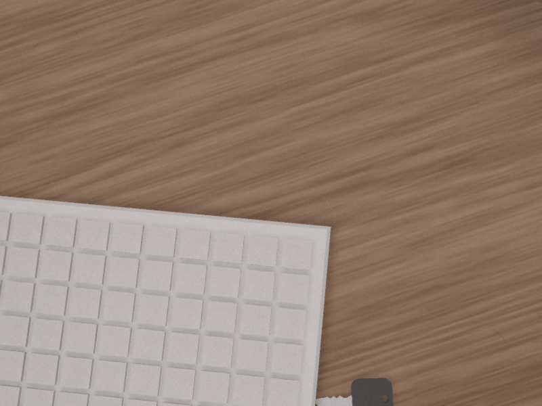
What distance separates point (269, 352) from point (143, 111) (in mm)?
160

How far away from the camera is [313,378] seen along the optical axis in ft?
1.378

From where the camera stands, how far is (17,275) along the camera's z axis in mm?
430

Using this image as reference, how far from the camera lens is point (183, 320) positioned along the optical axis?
424mm

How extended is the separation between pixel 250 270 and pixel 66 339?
108 millimetres

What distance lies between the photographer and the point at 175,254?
0.432 metres

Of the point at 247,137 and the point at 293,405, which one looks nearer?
the point at 293,405

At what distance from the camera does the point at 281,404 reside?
16.37 inches

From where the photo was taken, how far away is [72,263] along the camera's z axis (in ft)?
1.421

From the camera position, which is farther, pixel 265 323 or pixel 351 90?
pixel 351 90

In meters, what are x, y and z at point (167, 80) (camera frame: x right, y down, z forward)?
(-0.062, -0.073, 0.459)

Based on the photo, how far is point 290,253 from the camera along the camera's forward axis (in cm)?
42.6

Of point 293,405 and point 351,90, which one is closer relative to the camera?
point 293,405

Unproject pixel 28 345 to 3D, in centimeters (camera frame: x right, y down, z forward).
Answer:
(-13.4, 7.9, 42.8)

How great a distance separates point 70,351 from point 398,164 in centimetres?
21.4

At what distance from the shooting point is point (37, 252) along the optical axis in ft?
1.417

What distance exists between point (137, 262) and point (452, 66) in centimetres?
21.5

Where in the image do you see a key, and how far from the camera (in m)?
(362, 394), 0.428 m
